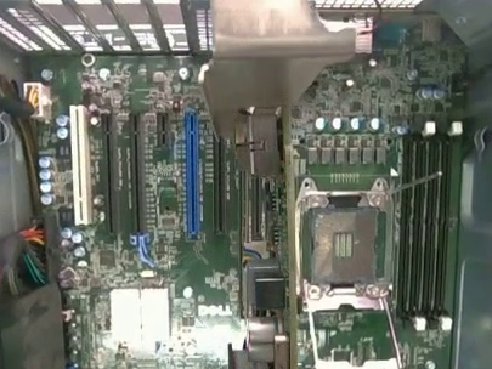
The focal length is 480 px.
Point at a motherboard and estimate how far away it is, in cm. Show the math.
Pixel: (165, 226)
Edge pixels: (61, 244), (454, 218)
Apparent size = sqrt((454 - 61)^2 + (244 - 218)^2) = 394 px
Physical size ≈ 30.0 cm
Depth = focal length * physical size / apparent size = 480 * 30.0 / 394 = 36.5 cm
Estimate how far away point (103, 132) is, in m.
0.35
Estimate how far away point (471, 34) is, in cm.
29.6
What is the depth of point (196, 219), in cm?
35.9
